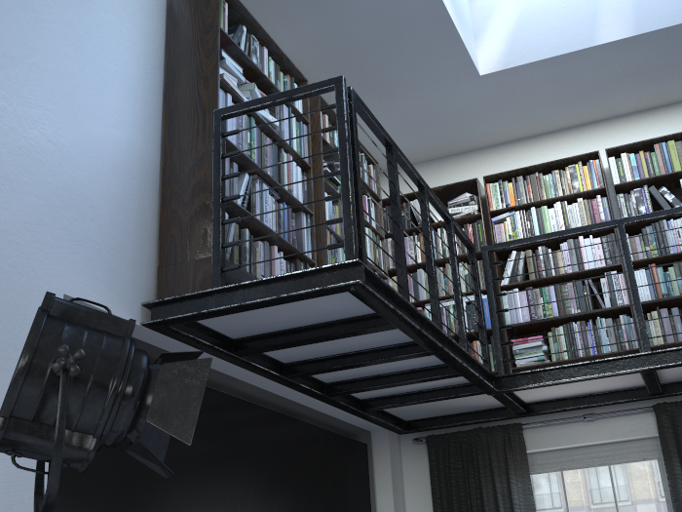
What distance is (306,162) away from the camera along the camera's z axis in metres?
4.75

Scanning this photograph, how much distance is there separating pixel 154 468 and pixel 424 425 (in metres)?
4.20

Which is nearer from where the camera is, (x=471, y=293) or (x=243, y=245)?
(x=243, y=245)

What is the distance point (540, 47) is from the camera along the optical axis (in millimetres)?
5644

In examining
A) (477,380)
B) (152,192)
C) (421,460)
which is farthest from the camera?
(421,460)

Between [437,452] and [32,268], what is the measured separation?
146 inches

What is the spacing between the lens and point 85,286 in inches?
128

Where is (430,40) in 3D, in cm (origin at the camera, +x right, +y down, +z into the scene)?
(56, -136, 535)

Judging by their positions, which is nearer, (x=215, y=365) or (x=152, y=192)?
(x=152, y=192)

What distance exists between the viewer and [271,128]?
438 cm

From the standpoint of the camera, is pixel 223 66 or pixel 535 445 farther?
pixel 535 445

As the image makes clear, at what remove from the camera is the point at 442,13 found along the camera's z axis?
509cm

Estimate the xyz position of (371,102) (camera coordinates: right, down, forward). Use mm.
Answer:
(216, -1077, 6014)

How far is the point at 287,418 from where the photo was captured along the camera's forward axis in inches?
193

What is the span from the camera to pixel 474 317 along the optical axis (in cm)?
605

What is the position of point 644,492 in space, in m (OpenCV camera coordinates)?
(1.97, 1.53, 5.67)

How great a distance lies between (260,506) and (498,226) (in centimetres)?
277

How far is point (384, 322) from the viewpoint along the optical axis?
3.82m

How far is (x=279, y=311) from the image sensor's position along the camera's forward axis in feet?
12.2

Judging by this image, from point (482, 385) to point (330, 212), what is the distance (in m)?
1.32

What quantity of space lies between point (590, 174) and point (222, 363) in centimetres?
319

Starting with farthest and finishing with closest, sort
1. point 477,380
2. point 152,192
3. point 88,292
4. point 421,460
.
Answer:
point 421,460 → point 477,380 → point 152,192 → point 88,292

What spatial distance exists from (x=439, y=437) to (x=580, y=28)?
2934 millimetres
